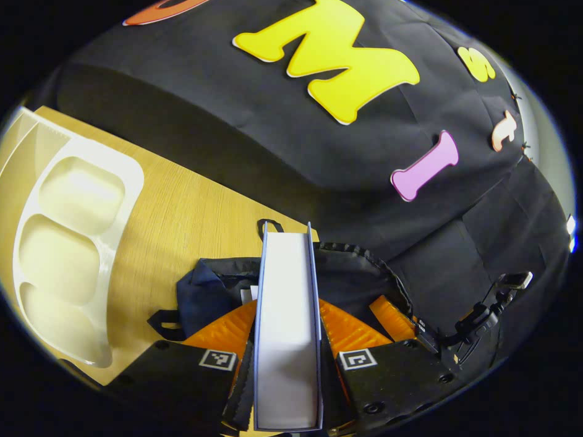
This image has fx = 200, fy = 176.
is the book at pixel (287, 323) further away than 0.05 m from cam
Answer yes or no.

yes

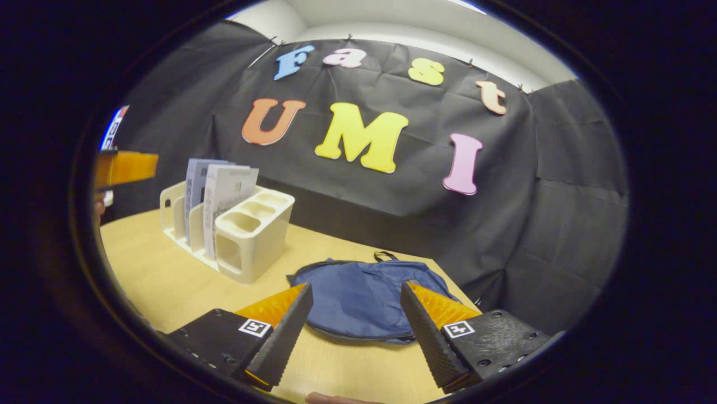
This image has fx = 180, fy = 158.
is pixel (260, 268) further away than 0.55 m from cam
Answer yes or no.

no

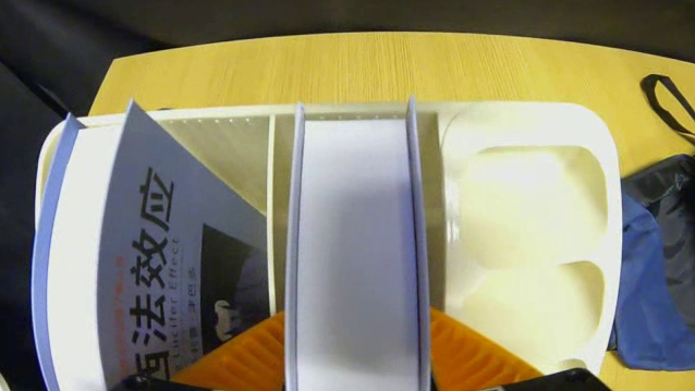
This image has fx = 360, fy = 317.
is the pale blue-grey cover at pixel (355, 286) further away than 0.12 m from cam
Answer yes or no.

no

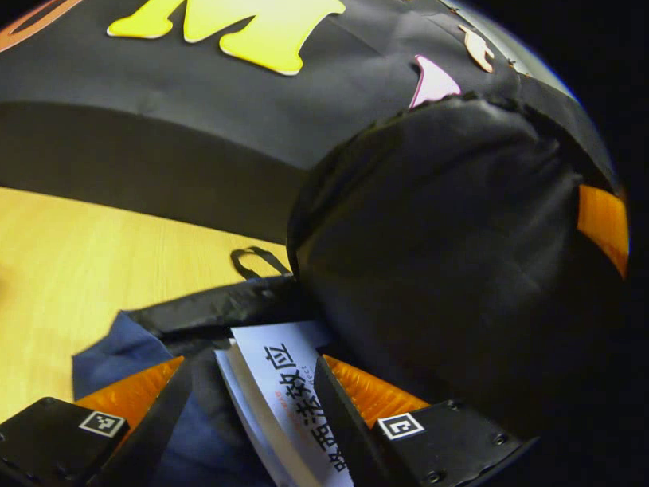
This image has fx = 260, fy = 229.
is the white book at pixel (283, 393) further away than 0.09 m from cam
Answer yes or no.

yes

